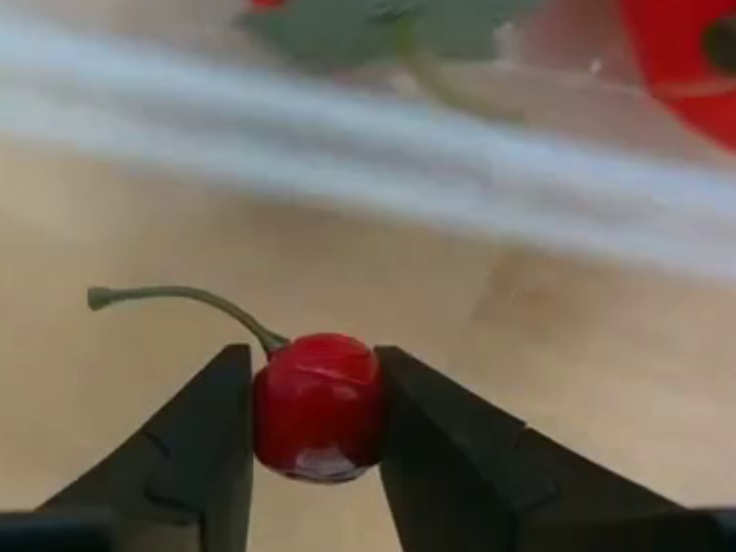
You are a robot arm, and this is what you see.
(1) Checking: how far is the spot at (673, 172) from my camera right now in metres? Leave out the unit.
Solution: 0.131
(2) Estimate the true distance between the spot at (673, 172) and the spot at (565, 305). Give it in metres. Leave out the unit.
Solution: 0.032
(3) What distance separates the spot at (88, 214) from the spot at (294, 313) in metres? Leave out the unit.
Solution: 0.043
